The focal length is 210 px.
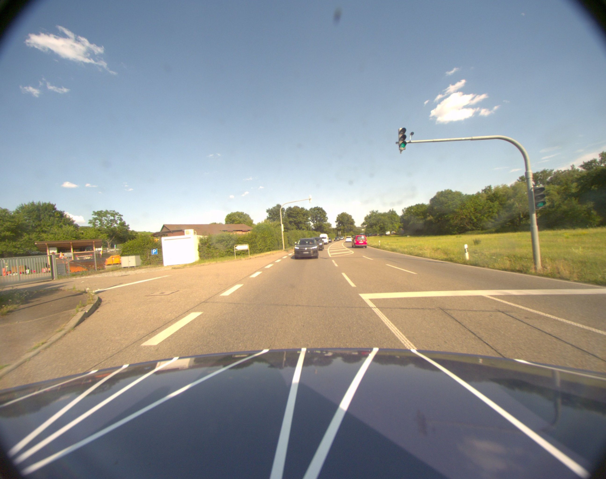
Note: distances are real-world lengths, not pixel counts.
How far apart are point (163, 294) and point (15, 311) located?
328 centimetres

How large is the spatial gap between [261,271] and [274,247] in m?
15.8

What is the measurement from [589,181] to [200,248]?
69.5 meters

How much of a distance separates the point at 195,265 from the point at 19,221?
4757 cm

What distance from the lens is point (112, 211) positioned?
192ft

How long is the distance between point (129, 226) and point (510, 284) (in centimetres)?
7555

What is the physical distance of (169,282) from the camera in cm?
1035

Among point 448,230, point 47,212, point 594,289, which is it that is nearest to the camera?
point 594,289

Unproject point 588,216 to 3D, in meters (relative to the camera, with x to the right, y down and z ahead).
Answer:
(62.86, -5.61, 47.02)

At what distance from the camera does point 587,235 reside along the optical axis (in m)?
14.8

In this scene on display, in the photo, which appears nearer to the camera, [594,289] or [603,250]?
[594,289]

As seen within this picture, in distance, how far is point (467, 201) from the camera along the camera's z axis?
226 feet

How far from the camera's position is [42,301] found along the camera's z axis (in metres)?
7.37

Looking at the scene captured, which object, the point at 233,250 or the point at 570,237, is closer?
the point at 570,237

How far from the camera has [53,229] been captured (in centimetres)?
4268

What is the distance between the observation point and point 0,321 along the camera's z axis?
4.79 meters

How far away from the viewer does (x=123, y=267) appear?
21121mm

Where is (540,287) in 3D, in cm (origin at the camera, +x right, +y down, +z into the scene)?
(716, 138, 645)

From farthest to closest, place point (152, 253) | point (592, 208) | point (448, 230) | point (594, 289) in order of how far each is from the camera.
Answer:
point (448, 230) > point (592, 208) > point (152, 253) > point (594, 289)

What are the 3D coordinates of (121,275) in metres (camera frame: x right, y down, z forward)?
(-14.52, 2.68, 16.89)

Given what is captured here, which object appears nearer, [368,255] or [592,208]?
[368,255]

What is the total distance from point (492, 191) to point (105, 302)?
101m

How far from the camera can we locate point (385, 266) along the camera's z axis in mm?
12026
